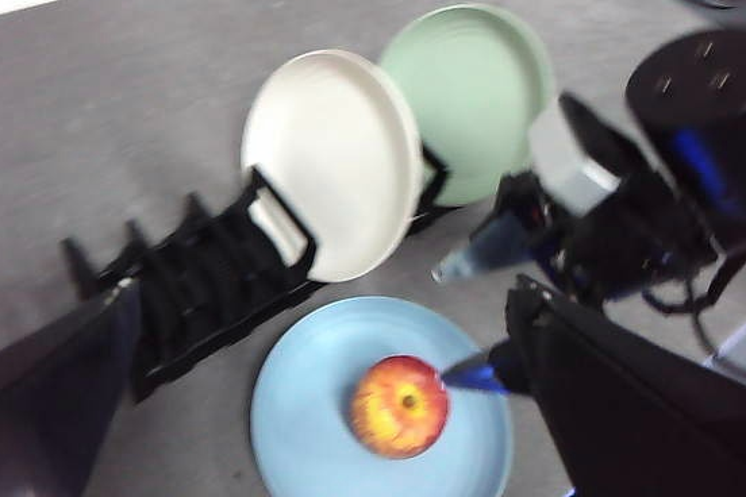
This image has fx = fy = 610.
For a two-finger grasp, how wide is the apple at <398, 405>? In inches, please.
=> Approximately 2.7 inches.
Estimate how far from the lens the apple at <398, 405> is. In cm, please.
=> It's roughly 45.4 centimeters from the lens.
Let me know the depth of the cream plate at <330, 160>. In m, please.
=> 0.568 meters from the camera.
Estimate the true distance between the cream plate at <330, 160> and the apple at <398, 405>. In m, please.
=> 0.222 meters
